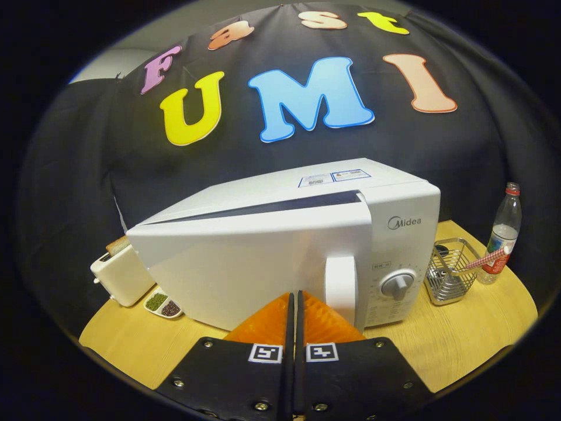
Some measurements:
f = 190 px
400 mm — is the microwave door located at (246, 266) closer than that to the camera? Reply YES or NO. YES
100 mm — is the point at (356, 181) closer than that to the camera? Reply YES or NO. NO
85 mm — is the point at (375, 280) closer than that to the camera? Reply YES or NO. NO
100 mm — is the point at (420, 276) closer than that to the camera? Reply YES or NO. NO
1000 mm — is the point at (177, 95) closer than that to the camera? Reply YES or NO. YES
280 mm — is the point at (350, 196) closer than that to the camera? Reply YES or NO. YES
